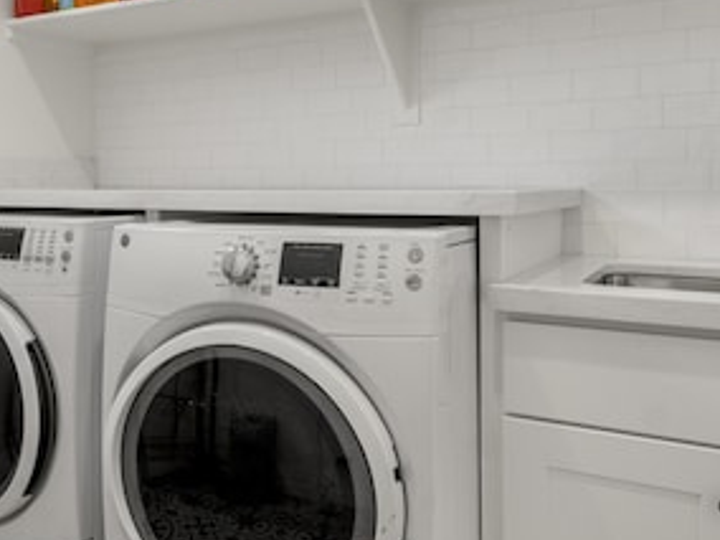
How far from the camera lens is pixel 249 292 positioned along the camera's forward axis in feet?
4.33

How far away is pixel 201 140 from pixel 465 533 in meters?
1.52

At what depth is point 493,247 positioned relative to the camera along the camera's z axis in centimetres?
141

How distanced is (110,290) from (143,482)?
14.4 inches

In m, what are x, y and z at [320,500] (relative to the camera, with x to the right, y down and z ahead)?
(-0.07, 0.37, 1.31)

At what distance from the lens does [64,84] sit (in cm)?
246

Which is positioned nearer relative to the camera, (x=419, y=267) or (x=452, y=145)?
(x=419, y=267)

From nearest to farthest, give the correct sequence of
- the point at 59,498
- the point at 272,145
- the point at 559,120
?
1. the point at 59,498
2. the point at 559,120
3. the point at 272,145

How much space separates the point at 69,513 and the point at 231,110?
129cm

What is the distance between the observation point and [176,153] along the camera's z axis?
2486 millimetres

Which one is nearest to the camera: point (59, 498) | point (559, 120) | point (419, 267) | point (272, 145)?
point (419, 267)

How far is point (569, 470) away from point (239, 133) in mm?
1449

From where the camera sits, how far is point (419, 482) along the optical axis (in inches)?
49.7

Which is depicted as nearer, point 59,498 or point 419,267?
point 419,267

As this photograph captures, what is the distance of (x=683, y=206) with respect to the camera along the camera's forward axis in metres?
1.84

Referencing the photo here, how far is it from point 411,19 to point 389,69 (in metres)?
0.18

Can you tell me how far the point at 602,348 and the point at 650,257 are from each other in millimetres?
614

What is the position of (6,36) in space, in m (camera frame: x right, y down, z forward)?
(-1.10, -0.72, 2.21)

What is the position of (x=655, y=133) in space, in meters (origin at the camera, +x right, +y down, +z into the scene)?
(0.69, -0.33, 1.86)

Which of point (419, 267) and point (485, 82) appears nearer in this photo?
point (419, 267)

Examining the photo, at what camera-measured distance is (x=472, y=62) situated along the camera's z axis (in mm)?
2038

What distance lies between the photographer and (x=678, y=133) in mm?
1838

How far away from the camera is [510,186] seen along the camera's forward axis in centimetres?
202
